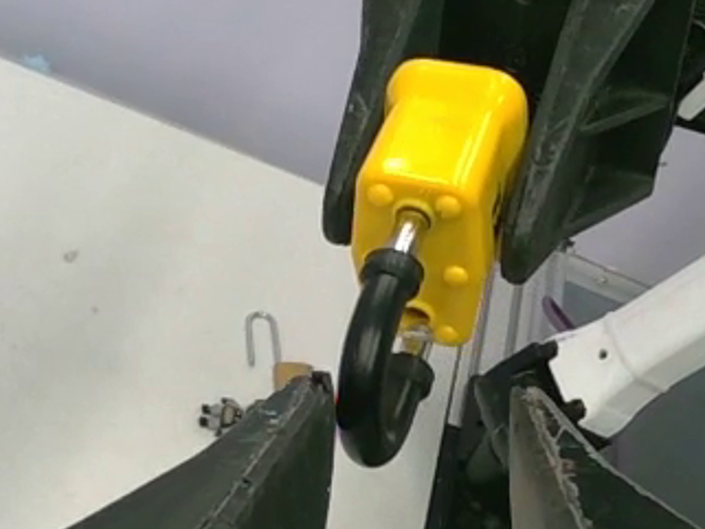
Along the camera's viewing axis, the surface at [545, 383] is 24.3 inches out.
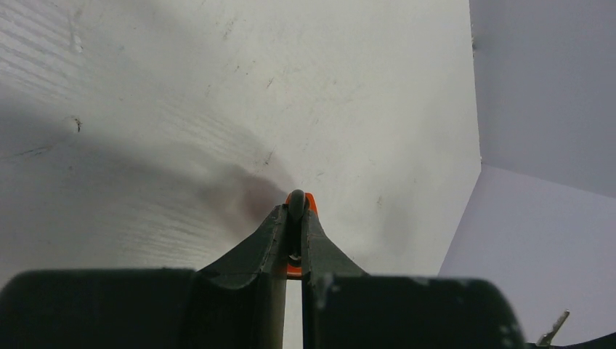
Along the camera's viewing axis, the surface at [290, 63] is 6.9 inches out.
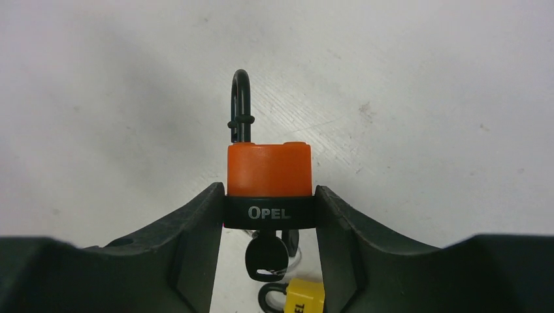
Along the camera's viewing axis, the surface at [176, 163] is 11.8 inches out.
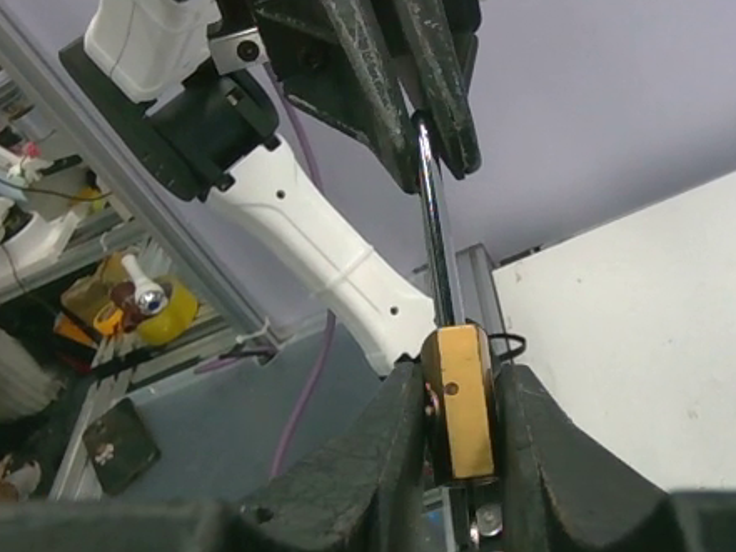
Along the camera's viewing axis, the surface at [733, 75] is 29.0 inches out.
